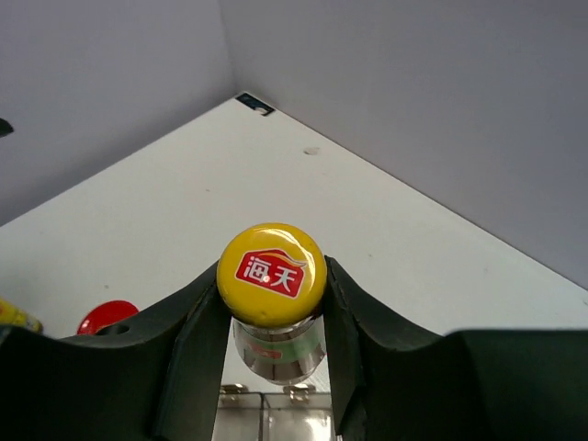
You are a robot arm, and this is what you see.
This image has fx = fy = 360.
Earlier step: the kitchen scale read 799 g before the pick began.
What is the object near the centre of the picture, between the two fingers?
A bottle with a cap
Give me the range from the camera to the yellow cap located at [271, 272]. Report lengths in mm.
The yellow cap located at [271, 272] sits about 107 millimetres away.
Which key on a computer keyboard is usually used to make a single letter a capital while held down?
The Shift key
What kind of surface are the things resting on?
They are on a plain, pale surface with grey walls around it.
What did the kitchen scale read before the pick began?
799 g
In the actual world, the point at [560, 295] is how far from the yellow cap located at [271, 272], in mm?
It comes to 569 millimetres.
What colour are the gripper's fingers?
The gripper's fingers are black.
